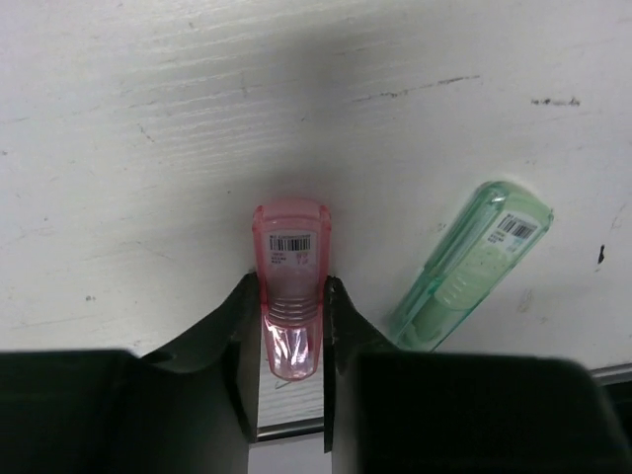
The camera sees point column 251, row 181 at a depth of 0.127 meters.
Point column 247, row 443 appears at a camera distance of 0.105 meters.
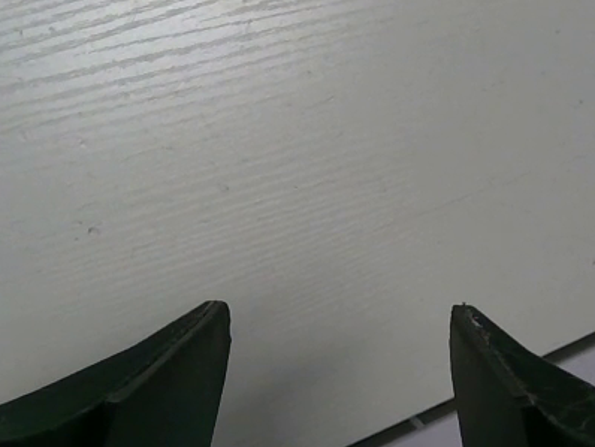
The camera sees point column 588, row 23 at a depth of 0.278 meters.
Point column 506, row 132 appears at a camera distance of 0.274 meters.
